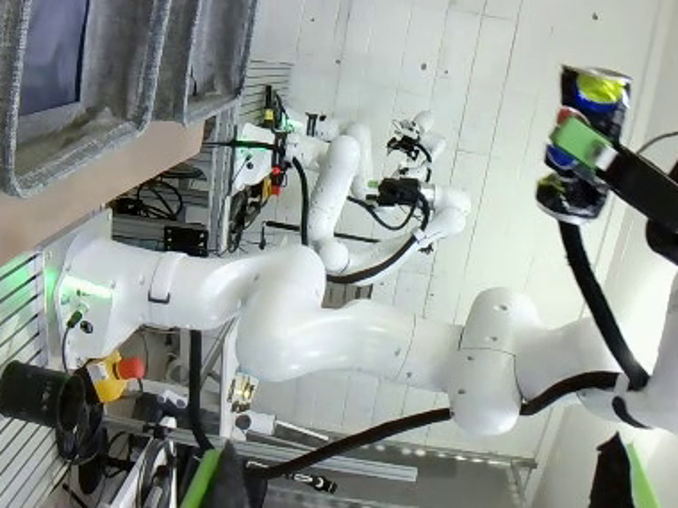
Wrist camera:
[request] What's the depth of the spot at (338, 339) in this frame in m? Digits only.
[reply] 0.88
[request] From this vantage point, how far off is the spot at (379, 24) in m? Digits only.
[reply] 3.39
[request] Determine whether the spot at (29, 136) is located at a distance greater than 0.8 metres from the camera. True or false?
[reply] false
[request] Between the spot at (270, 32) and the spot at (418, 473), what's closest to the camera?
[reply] spot at (270, 32)
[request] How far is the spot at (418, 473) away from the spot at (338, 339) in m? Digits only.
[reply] 3.49
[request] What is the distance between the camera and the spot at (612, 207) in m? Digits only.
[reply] 3.53
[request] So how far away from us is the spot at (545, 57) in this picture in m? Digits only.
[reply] 3.35
